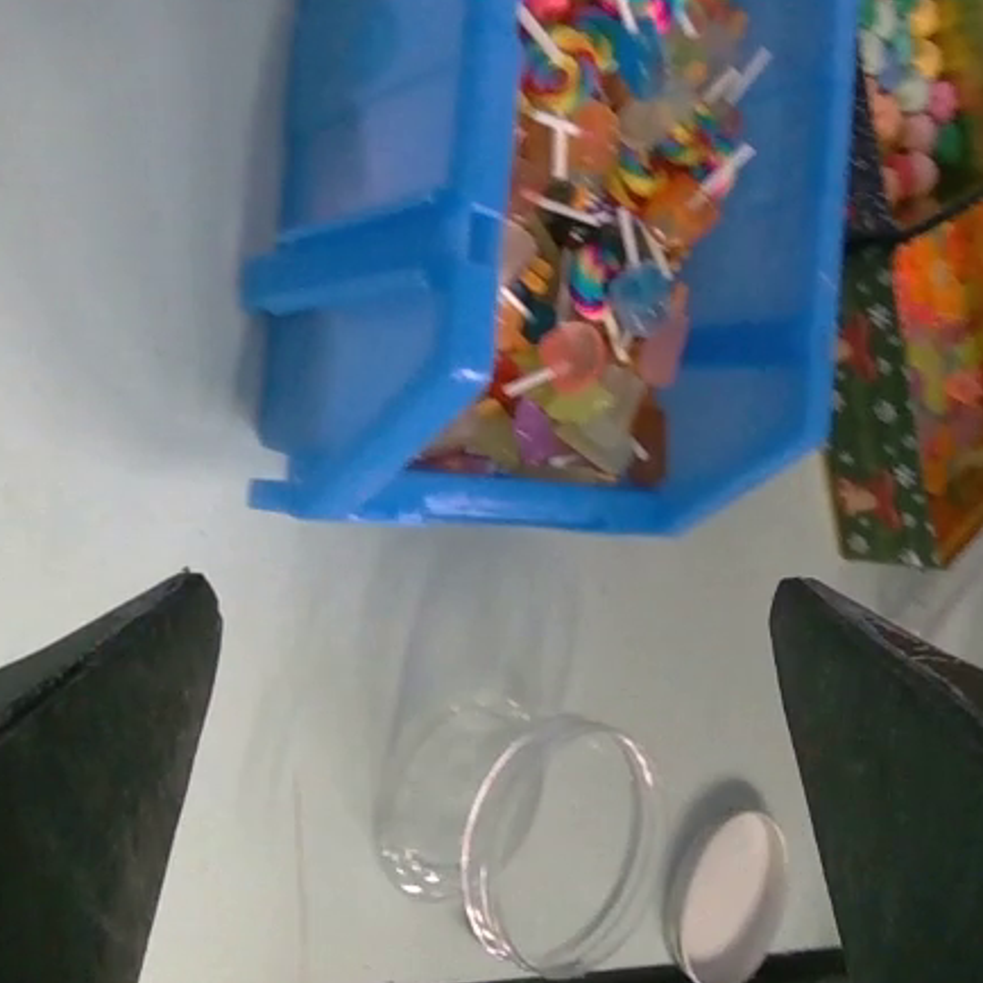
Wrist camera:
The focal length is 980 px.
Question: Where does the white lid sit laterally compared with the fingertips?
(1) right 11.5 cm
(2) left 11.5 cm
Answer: 1

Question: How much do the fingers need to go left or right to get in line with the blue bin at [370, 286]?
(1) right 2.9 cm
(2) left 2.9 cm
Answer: 2

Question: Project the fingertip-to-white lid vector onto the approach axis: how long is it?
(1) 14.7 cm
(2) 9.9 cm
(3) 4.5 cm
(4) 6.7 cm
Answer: 4

